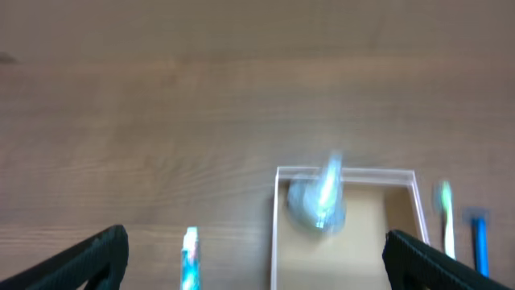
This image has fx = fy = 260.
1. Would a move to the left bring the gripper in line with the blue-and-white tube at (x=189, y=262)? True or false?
True
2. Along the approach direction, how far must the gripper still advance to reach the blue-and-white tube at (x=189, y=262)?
I'd say 8.3 in.
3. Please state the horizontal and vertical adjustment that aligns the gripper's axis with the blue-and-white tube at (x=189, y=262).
Move the gripper 4.2 in left and 10.5 in down.
